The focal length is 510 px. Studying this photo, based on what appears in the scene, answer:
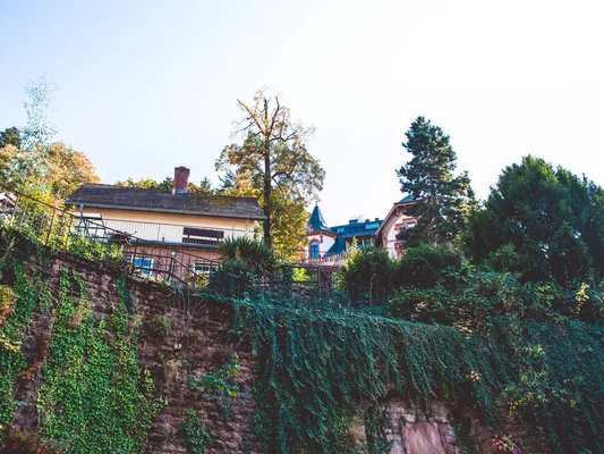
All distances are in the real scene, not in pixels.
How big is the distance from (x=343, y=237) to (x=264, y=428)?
34674mm

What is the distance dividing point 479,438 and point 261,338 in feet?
17.2

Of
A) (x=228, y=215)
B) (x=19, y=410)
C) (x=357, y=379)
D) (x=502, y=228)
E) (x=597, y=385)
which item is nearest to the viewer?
(x=19, y=410)

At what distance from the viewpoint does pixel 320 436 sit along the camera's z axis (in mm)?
8959

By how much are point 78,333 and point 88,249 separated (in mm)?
1783

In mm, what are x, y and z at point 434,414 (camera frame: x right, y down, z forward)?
(2811, 3975, 10773)

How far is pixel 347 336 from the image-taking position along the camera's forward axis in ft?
34.2

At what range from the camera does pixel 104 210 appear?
2314 centimetres

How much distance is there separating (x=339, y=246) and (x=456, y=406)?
105 ft

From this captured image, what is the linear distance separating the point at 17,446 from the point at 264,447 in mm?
3814

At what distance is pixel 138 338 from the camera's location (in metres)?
8.71

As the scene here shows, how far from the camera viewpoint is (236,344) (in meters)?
9.55

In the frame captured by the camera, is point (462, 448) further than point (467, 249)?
No

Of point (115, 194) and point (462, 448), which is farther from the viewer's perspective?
point (115, 194)

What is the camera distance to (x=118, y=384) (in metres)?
8.03

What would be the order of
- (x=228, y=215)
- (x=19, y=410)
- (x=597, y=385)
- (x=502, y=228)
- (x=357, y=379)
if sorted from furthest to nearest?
(x=228, y=215), (x=502, y=228), (x=597, y=385), (x=357, y=379), (x=19, y=410)

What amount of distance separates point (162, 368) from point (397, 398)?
491 centimetres

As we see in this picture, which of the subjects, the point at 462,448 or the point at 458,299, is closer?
the point at 462,448

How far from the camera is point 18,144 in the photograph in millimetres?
31788

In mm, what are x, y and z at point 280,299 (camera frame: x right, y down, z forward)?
(-457, 1531, 10831)

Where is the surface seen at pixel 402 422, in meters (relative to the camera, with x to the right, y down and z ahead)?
(2.06, 3.99, 10.37)

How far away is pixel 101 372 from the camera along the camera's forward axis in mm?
7916

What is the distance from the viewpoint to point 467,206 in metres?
24.9
